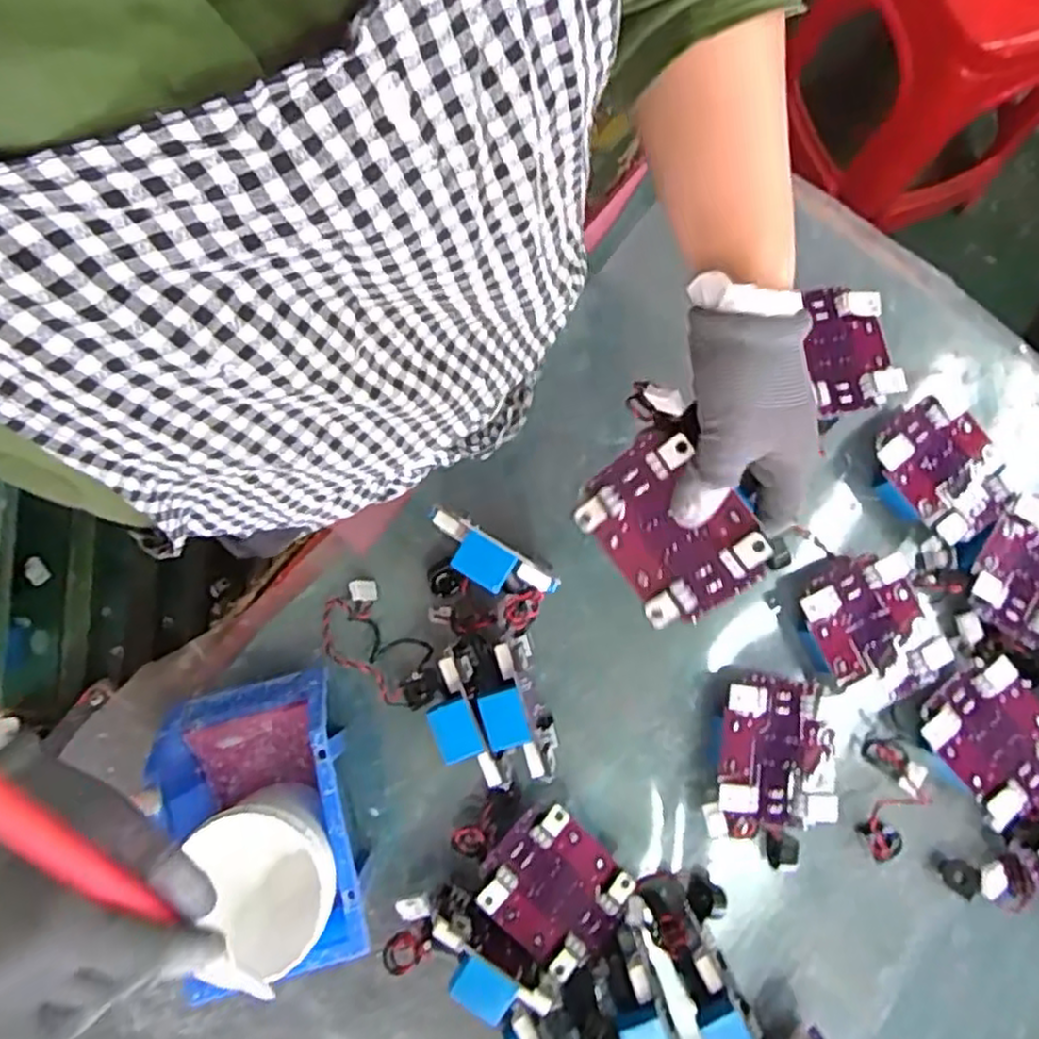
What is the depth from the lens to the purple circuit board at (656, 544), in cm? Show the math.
Opposite edges: (621, 453), (730, 600)
True size across the line of sight ≈ 10.3 cm
Apparent size = √((730 - 621)² + (600 - 453)²) = 183 px
Focal length ≈ 720 px
Depth = focal length · true size / apparent size = 720 · 10.3 / 183 = 40.5 cm
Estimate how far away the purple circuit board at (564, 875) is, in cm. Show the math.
Opposite edges: (499, 841), (606, 943)
True size across the line of sight ≈ 10.0 cm
Apparent size = √((606 - 499)² + (943 - 841)²) = 148 px
Depth = focal length · true size / apparent size = 720 · 10.0 / 148 = 48.6 cm
